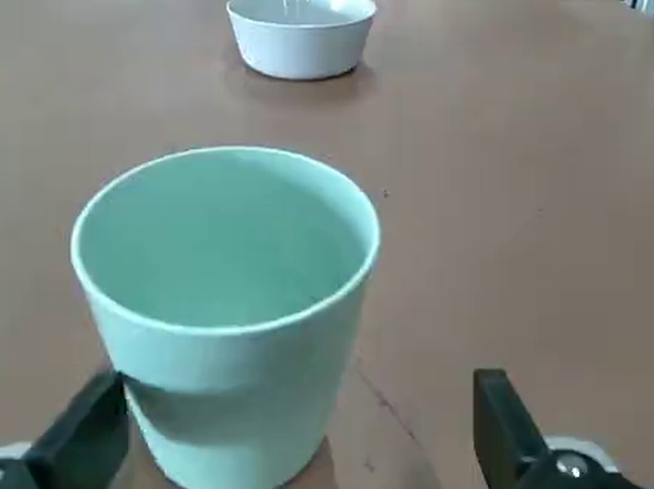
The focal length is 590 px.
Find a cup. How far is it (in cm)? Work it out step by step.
Location: (221, 259)
Edges: (190, 151), (310, 459)
Apparent size = √((310 − 190)² + (459 − 151)²) = 331 px
Real size ≈ 9.7 cm
Distance = focal length × real size ÷ apparent size = 590 × 9.7 ÷ 331 = 17.3 cm
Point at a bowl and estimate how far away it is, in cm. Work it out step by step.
Location: (299, 34)
Edges: (235, 33), (368, 33)
Apparent size = 368 − 235 = 133 px
Real size ≈ 10.1 cm
Distance = focal length × real size ÷ apparent size = 590 × 10.1 ÷ 133 = 44.8 cm
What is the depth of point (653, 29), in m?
0.608
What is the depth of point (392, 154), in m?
0.358
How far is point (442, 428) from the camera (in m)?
0.195
